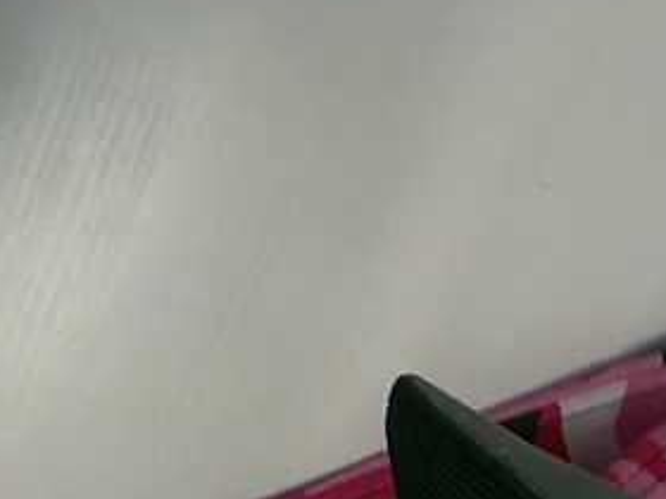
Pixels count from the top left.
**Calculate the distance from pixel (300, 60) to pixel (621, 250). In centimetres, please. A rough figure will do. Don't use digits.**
fourteen centimetres

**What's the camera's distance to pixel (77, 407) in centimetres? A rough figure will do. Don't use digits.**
twenty-three centimetres

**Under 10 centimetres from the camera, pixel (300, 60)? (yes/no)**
no

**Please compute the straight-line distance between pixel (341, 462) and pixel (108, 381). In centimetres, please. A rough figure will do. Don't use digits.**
nine centimetres

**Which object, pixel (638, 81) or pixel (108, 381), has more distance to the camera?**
pixel (638, 81)

